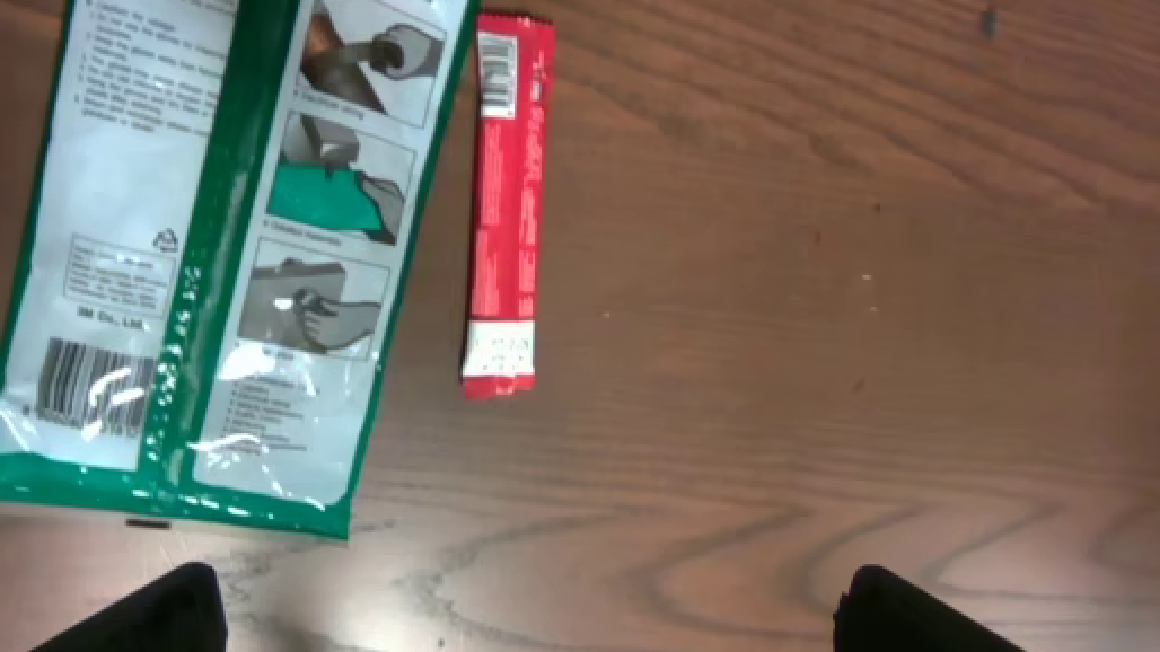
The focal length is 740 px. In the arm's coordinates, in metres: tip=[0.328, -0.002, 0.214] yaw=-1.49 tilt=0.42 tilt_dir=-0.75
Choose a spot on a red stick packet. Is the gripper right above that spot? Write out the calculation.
Red stick packet: at (515, 37)
Spot straight below the gripper: (356, 341)
Error right in the picture ≈ 0.066 m
Error up in the picture ≈ 0.120 m
Picture right, in the arm's axes = (cos(yaw), sin(yaw)) = (cos(-1.49), sin(-1.49)) = (0.081, -0.997)
Picture up, in the arm's axes = (-sin(yaw), cos(yaw)) = (0.997, 0.081)
Move = error right × picture right + error up × picture up = 0.066 × (0.081, -0.997) + 0.120 × (0.997, 0.081) = (0.125, -0.056) m
Goal = tip + move = (0.328, -0.002) + (0.125, -0.056) = (0.453, -0.058) m
Distance to move = √(0.125² + (-0.056)²) = 0.137 m
Lined up (within 0.02 m)? 0.137 ≥ 0.02, so no
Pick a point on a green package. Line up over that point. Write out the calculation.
Green package: at (260, 59)
Spot straight below the gripper: (356, 341)
Error right in the picture ≈ -0.031 m
Error up in the picture ≈ 0.103 m
Picture right, in the arm's axes = (cos(yaw), sin(yaw)) = (cos(-1.49), sin(-1.49)) = (0.081, -0.997)
Picture up, in the arm's axes = (-sin(yaw), cos(yaw)) = (0.997, 0.081)
Move = error right × picture right + error up × picture up = -0.031 × (0.081, -0.997) + 0.103 × (0.997, 0.081) = (0.100, 0.039) m
Goal = tip + move = (0.328, -0.002) + (0.100, 0.039) = (0.428, 0.037) m
Distance to move = √(0.100² + 0.039²) = 0.107 m
Lined up before the move (within 0.02 m)? 0.107 ≥ 0.02, so no
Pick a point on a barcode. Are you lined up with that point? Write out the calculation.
Barcode: at (95, 380)
Spot straight below the gripper: (356, 341)
Error right in the picture ≈ -0.093 m
Error up in the picture ≈ -0.011 m
Picture right, in the arm's axes = (cos(yaw), sin(yaw)) = (cos(-1.49), sin(-1.49)) = (0.081, -0.997)
Picture up, in the arm's axes = (-sin(yaw), cos(yaw)) = (0.997, 0.081)
Move = error right × picture right + error up × picture up = -0.093 × (0.081, -0.997) + (-0.011) × (0.997, 0.081) = (-0.018, 0.092) m
Goal = tip + move = (0.328, -0.002) + (-0.018, 0.092) = (0.310, 0.090) m
Distance to move = √((-0.018)² + 0.092²) = 0.094 m
Lined up (within 0.02 m)? 0.094 ≥ 0.02, so no
